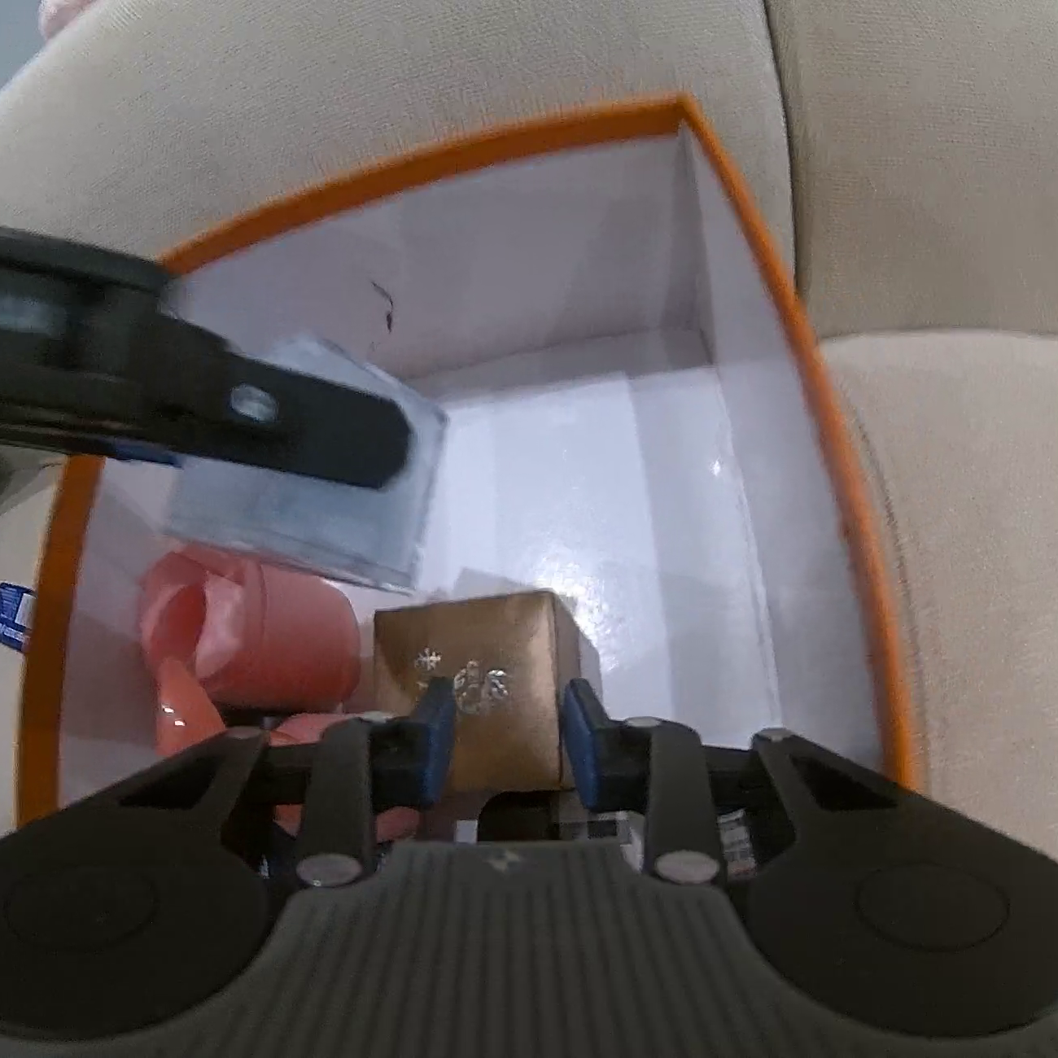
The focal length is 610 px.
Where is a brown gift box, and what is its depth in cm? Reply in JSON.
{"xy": [471, 642], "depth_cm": 13.0}
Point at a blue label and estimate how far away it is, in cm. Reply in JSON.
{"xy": [10, 614], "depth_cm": 29.6}
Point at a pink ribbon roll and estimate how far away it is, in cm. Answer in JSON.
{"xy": [275, 636], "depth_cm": 17.9}
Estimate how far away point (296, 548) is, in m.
0.106
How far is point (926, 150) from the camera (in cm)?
17.6
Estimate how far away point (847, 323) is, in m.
0.251
